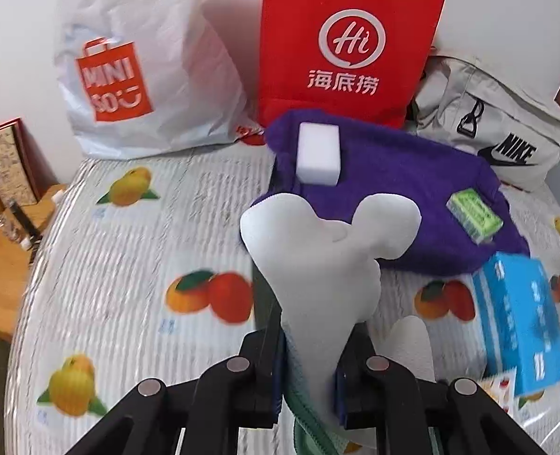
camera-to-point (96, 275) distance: 26 cm
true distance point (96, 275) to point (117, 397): 13 cm
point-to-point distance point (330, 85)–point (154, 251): 30 cm
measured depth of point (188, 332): 24 cm
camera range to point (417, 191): 36 cm
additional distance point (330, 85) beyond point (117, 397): 16 cm
